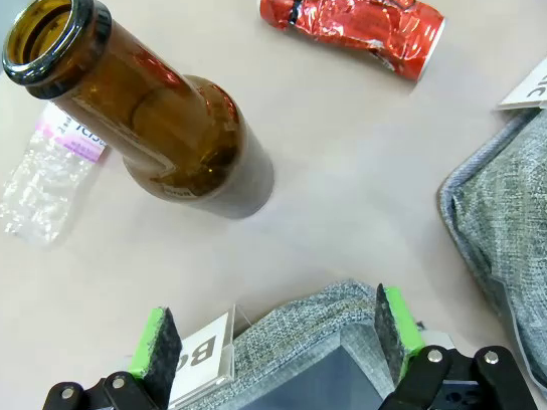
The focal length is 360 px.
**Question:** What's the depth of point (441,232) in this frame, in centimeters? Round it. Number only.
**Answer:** 23

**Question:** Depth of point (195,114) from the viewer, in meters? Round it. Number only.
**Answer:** 0.13

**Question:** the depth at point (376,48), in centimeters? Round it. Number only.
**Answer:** 22

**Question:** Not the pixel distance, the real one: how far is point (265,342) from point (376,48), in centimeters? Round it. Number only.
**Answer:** 19

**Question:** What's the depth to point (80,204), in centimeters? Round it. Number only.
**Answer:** 26

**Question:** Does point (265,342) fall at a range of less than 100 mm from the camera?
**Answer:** no

